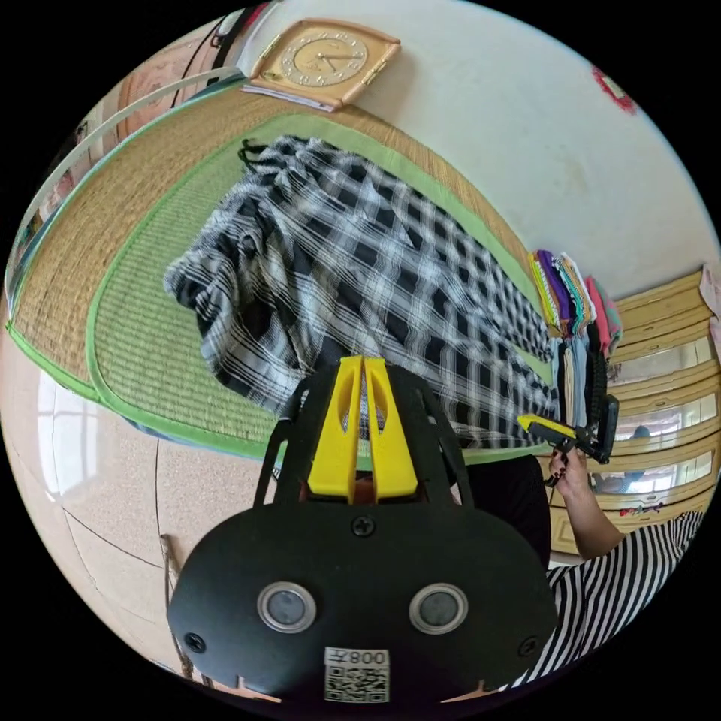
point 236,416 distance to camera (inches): 6.0
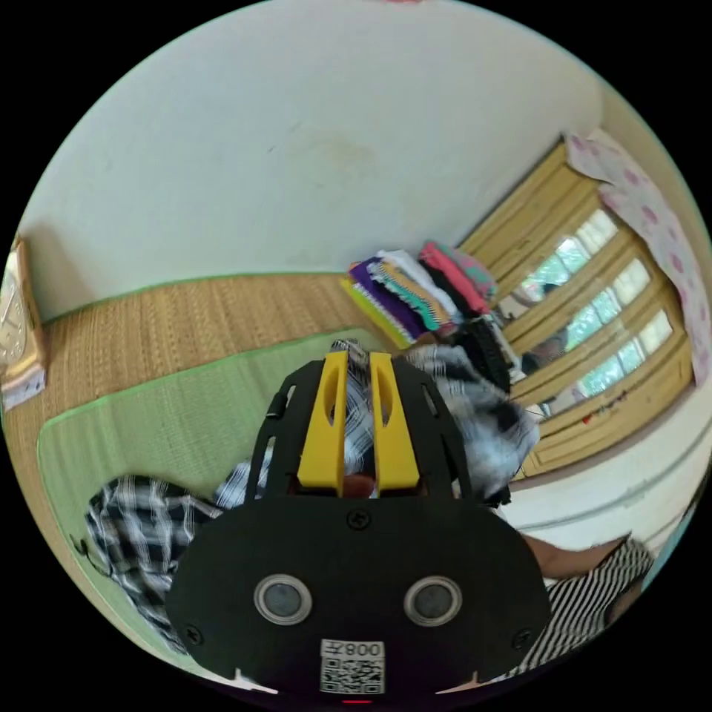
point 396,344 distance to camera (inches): 24.9
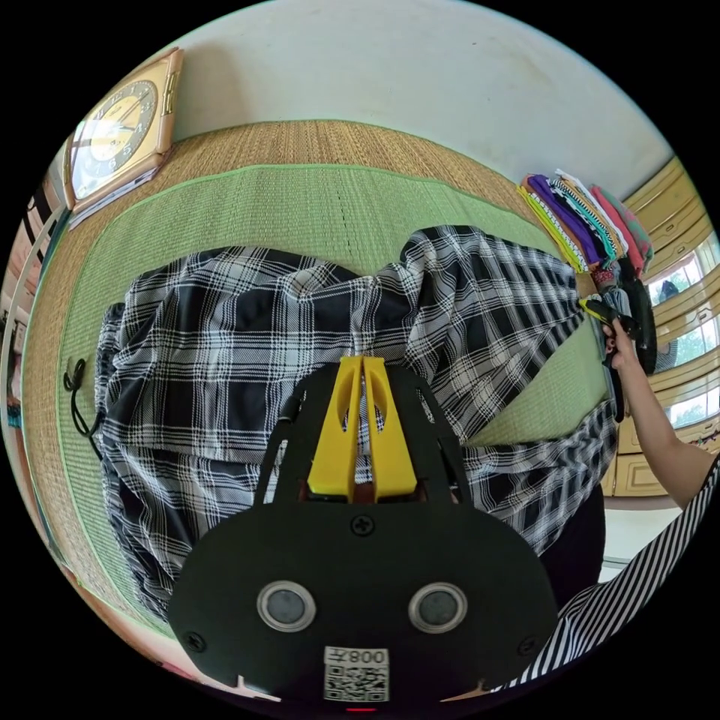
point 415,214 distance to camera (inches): 9.7
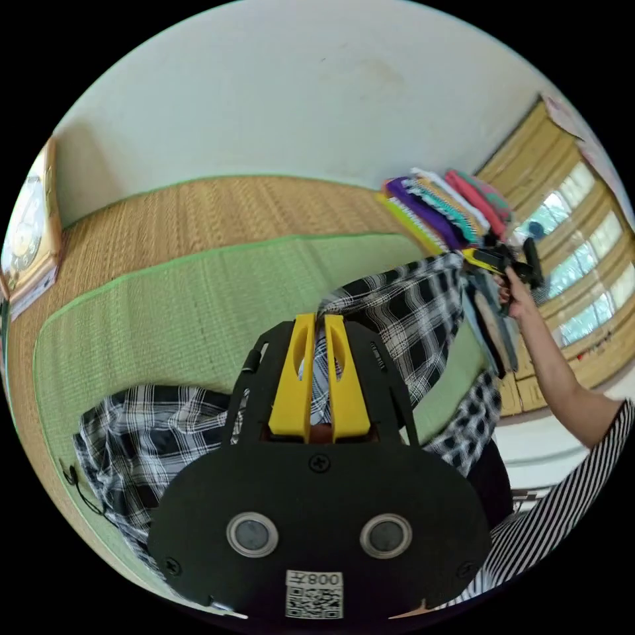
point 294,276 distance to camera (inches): 12.2
